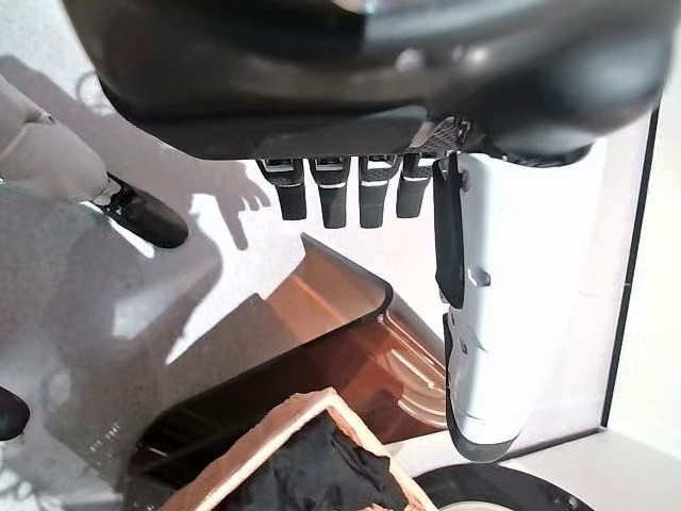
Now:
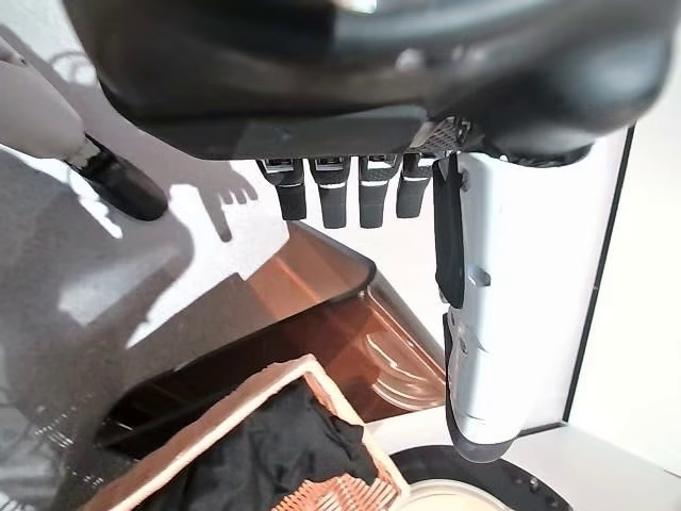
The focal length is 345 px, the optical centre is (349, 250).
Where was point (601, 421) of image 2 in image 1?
[642, 424]
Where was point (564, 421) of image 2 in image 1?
[602, 425]
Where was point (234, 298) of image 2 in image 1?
[255, 318]
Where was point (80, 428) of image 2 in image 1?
[114, 455]
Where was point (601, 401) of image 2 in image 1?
[641, 404]
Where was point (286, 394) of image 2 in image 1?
[309, 429]
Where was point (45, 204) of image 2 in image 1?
[72, 240]
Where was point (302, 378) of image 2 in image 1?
[325, 411]
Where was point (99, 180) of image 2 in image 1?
[122, 214]
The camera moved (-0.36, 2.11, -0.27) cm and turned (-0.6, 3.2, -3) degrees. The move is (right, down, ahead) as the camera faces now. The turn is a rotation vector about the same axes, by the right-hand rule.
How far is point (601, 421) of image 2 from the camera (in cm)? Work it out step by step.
Same point in image 1: (642, 424)
Lens distortion: small
Without the rotation = (642, 424) rotated by (0.6, -3.2, 3) degrees = (600, 426)
Parallax in y = 426 - 421 = 5 px, too small to triangulate
Depth by eye ≈ 128.2 cm
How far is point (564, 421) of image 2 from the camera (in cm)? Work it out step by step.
Same point in image 1: (602, 425)
Lens distortion: small
Without the rotation = (602, 425) rotated by (0.6, -3.2, 3) degrees = (563, 426)
Parallax in y = 426 - 421 = 5 px, too small to triangulate
Depth by eye ≈ 138.4 cm
